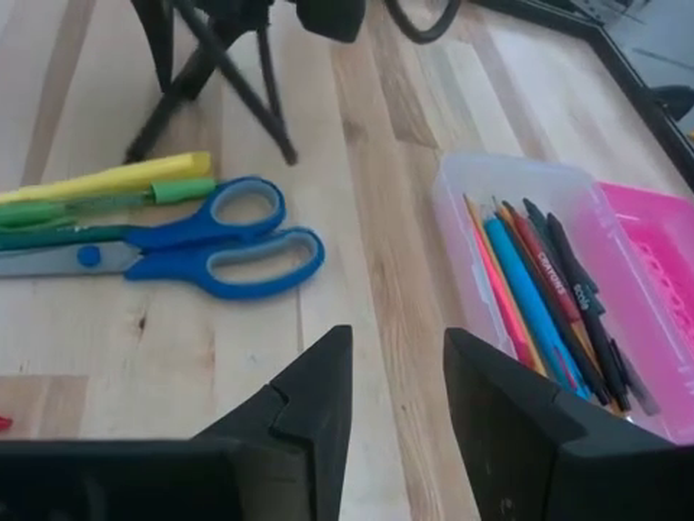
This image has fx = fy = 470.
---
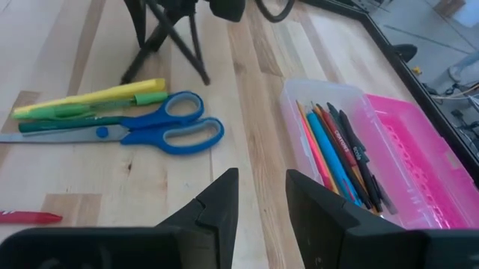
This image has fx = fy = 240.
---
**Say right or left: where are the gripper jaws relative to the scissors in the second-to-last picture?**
Right

